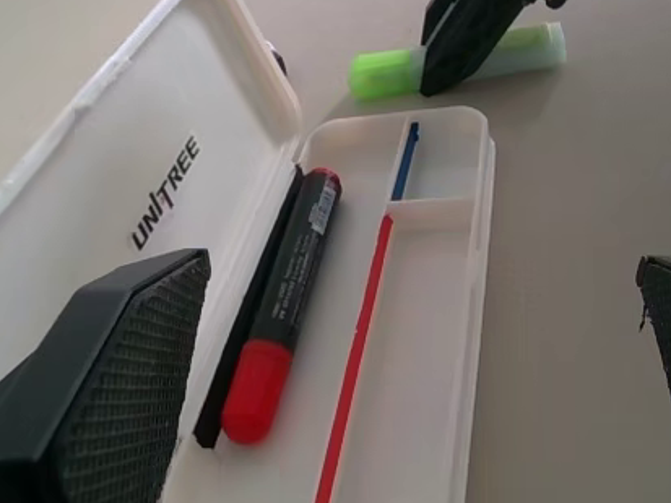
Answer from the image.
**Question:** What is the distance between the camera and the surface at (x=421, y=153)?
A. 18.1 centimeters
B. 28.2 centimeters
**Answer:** B.

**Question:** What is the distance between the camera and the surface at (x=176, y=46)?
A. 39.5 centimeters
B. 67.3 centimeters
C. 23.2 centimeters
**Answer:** C.

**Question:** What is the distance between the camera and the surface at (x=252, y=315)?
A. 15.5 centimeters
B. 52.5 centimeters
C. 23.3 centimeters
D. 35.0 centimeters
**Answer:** C.

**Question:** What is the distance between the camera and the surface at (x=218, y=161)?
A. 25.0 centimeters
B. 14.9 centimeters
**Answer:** A.

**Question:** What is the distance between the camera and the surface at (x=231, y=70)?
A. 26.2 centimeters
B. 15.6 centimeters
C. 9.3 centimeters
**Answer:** A.

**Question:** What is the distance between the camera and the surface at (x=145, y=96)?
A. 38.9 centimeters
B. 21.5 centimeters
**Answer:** B.

